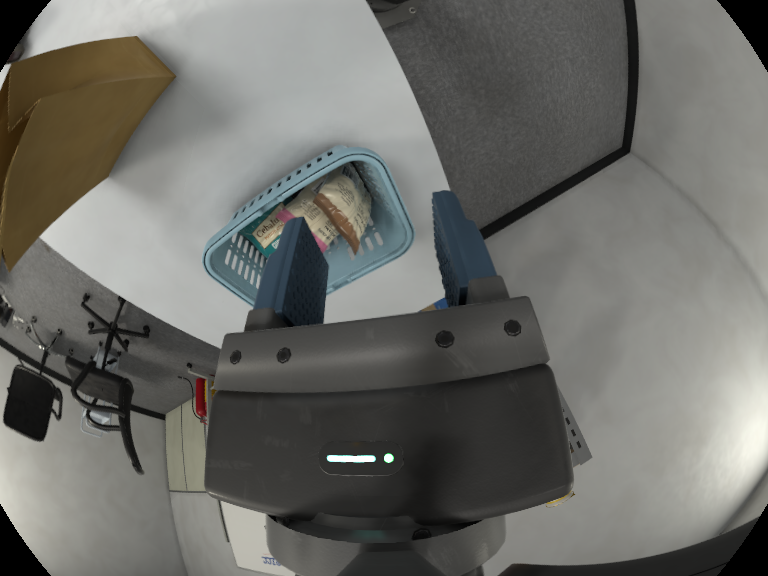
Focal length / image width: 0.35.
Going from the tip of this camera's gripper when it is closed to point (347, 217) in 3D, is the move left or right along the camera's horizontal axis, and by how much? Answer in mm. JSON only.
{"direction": "left", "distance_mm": 43}

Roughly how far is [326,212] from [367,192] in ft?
0.361

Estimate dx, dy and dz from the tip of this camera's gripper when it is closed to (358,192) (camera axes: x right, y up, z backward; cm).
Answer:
(-3.0, 10.4, -21.9)

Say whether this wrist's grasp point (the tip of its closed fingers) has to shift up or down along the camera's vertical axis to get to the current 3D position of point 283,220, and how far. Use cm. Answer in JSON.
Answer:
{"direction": "up", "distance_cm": 7.3}

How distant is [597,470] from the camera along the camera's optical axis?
0.762 m

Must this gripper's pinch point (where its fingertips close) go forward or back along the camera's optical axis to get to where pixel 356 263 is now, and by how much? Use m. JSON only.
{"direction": "forward", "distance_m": 0.282}

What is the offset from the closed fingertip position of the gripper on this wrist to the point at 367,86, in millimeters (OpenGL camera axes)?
(-18, 252, -166)

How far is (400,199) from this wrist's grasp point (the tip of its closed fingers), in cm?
21.4

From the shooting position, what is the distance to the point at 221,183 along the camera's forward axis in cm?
33.0

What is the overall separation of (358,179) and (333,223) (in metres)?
0.084

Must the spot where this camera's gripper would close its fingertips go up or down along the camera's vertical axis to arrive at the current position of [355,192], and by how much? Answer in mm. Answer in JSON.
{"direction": "up", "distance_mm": 102}

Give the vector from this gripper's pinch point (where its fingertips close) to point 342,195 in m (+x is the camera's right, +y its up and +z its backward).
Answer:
(-0.048, 0.090, -0.193)

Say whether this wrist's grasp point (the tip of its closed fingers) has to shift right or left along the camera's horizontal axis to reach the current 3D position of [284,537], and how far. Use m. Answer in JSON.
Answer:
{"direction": "left", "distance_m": 0.017}

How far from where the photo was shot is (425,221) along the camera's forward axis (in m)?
0.524

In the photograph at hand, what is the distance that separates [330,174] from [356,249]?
11.2 cm

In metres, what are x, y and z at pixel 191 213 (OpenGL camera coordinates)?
(-0.315, 0.122, -0.343)

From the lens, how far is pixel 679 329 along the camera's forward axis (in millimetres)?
797

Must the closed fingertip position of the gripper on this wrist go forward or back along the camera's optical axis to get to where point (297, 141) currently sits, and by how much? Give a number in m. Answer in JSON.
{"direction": "forward", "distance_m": 0.200}

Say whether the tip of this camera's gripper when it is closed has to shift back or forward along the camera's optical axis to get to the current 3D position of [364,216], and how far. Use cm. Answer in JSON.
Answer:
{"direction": "forward", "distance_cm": 23.7}

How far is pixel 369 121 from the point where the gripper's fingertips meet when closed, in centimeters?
30.2
